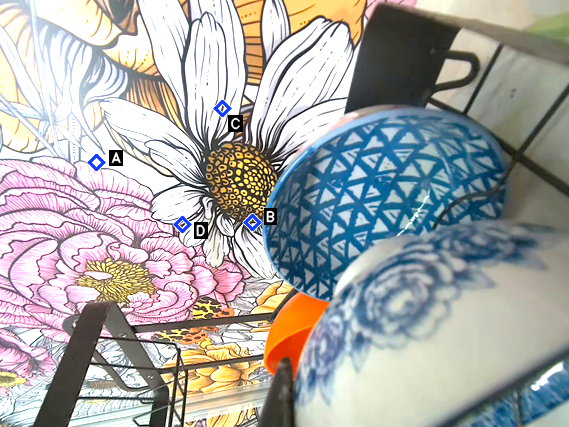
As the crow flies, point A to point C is 128 mm.
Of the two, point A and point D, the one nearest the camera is point A.
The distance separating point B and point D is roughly 80 mm.
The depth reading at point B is 334 mm.
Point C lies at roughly 242 mm from the camera.
